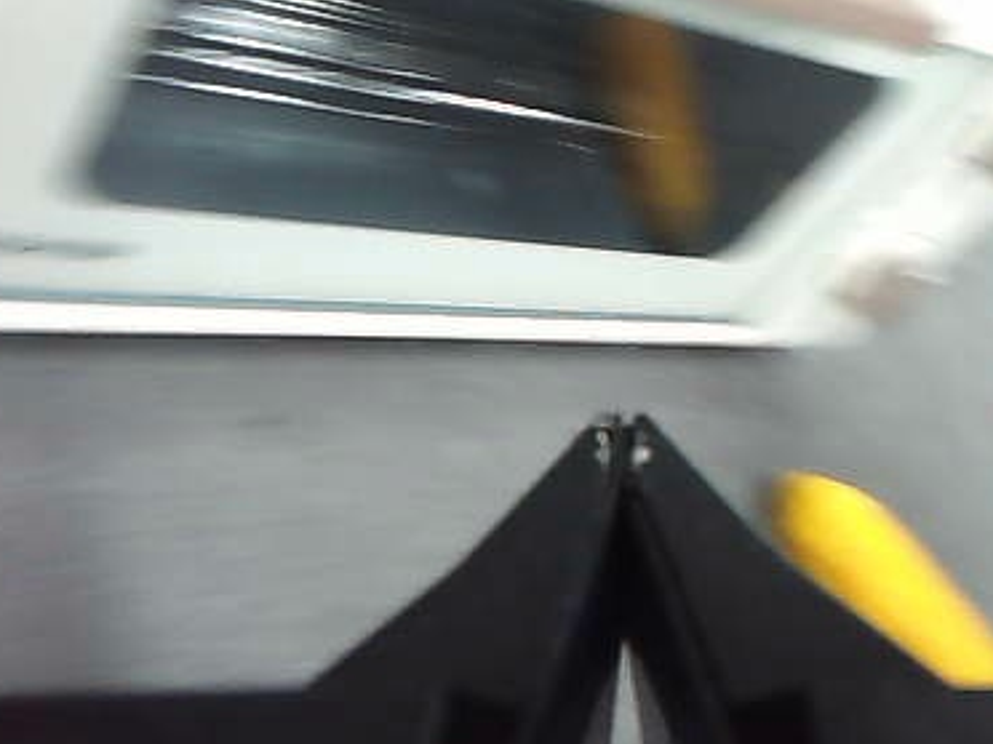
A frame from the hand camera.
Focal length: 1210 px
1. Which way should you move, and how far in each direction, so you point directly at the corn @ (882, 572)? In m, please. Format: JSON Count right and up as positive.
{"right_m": 0.086, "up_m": -0.183}
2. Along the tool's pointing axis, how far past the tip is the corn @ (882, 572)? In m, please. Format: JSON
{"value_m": 0.233}
